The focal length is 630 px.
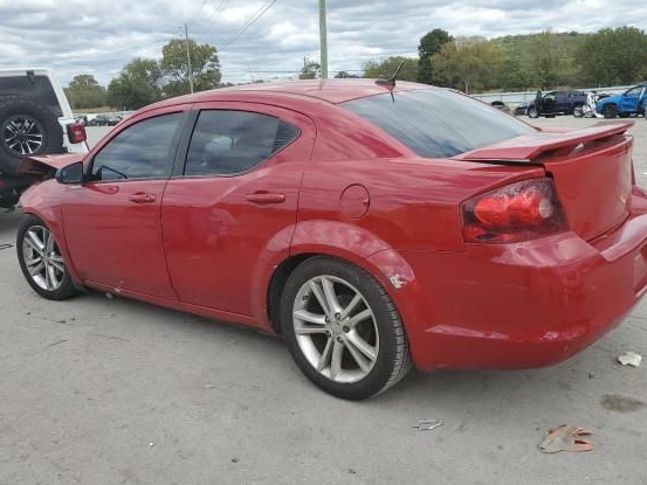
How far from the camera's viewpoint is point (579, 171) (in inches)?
107

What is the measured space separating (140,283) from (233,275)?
99 cm

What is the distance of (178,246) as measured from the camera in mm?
3753

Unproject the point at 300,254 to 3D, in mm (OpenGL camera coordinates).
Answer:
(-118, -59, -3147)

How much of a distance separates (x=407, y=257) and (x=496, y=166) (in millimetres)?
541

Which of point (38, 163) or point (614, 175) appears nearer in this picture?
point (614, 175)

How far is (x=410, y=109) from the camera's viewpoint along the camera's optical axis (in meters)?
3.44

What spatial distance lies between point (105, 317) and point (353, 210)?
2.58 metres

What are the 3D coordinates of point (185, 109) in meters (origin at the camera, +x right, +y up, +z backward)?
(-0.86, 0.83, -3.91)

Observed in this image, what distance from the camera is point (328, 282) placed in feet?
10.1

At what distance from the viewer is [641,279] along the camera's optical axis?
3047 millimetres

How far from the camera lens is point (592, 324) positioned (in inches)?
103

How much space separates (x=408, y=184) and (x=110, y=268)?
2.50m

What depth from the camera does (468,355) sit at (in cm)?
274

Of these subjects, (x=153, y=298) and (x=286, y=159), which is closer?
(x=286, y=159)

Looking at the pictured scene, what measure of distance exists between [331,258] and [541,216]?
0.99 metres

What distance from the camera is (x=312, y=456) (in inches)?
107

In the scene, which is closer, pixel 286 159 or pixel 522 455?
pixel 522 455

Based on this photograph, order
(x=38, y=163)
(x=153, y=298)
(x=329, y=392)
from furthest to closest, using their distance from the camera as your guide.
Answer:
(x=38, y=163), (x=153, y=298), (x=329, y=392)

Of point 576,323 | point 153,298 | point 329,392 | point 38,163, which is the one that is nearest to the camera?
point 576,323

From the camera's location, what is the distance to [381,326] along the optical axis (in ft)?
9.47

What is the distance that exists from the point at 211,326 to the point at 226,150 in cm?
136

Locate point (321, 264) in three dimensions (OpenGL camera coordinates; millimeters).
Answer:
(-12, -108, -3061)
